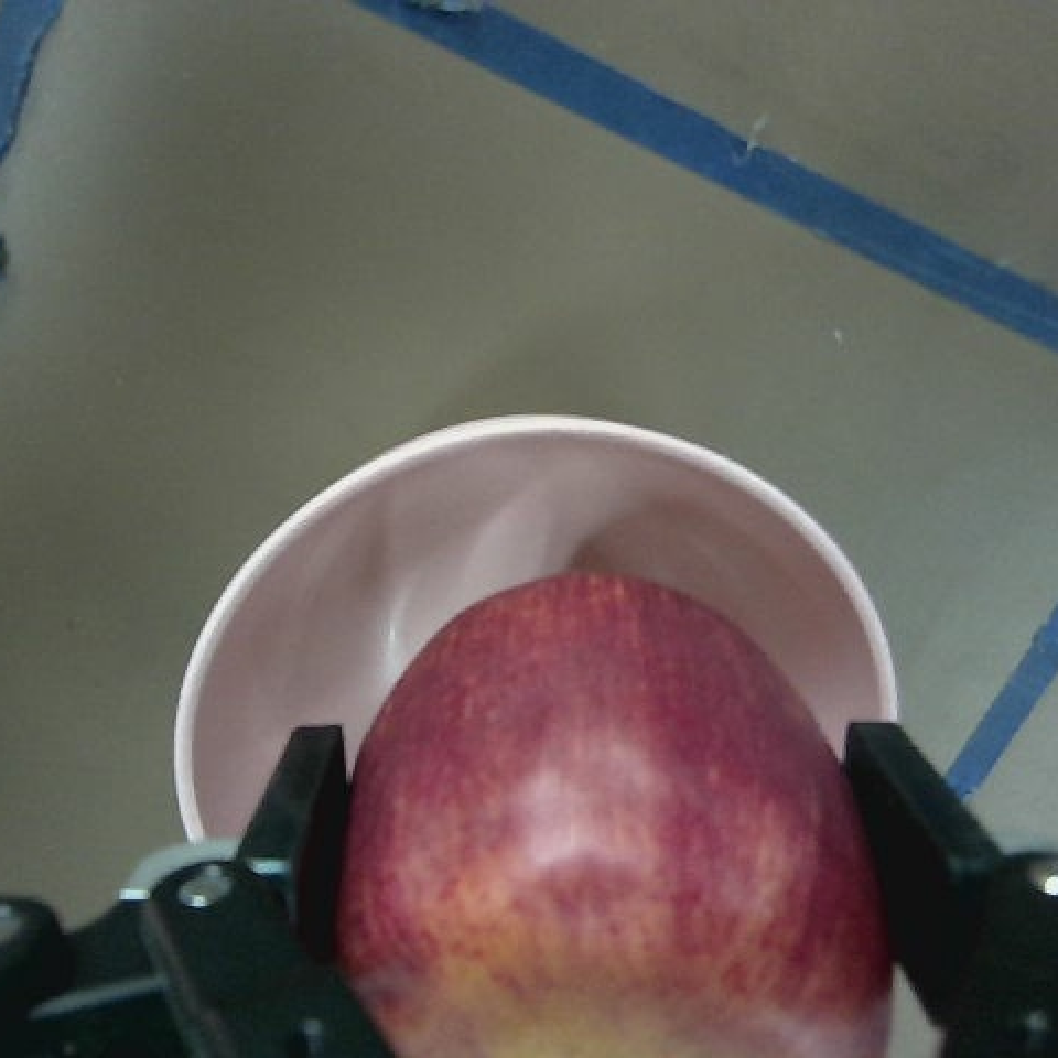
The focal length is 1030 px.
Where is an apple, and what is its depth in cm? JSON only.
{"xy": [605, 854], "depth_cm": 11.2}
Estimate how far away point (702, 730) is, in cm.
12.5
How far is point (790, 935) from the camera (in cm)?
11.1
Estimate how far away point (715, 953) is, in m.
0.11
